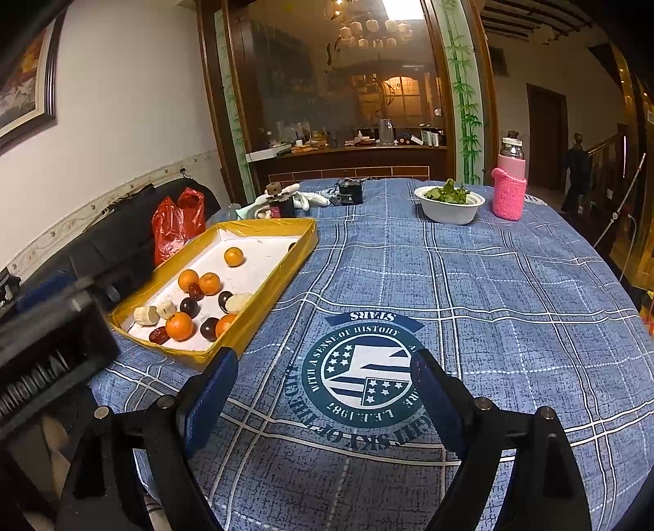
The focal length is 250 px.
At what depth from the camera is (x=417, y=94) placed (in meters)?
1.04

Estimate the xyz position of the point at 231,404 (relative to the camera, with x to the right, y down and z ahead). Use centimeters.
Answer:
(-7.8, 10.5, 18.6)

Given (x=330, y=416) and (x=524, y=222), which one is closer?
(x=330, y=416)

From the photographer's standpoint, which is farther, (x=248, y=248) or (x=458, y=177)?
(x=458, y=177)

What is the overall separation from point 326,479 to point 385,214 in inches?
18.67

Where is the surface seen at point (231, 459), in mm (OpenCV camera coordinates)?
(-68, 133, 143)

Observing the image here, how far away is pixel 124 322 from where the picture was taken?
0.934ft

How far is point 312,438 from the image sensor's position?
0.16 m

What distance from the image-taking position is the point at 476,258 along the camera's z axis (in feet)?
1.08

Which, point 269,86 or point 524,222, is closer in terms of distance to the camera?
point 524,222

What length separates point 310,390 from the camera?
19.9 centimetres

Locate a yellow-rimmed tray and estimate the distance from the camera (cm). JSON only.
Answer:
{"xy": [282, 262], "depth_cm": 31.6}

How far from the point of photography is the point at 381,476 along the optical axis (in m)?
0.13

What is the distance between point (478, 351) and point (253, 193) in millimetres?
1848

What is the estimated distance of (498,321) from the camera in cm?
22.3

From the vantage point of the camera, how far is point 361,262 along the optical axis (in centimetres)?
35.3

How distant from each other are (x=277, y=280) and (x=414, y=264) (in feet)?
0.63

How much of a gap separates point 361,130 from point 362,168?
1.017 ft

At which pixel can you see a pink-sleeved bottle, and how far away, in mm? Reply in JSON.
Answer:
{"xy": [509, 196], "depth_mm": 408}

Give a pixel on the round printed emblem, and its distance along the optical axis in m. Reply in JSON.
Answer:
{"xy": [364, 368], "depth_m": 0.213}
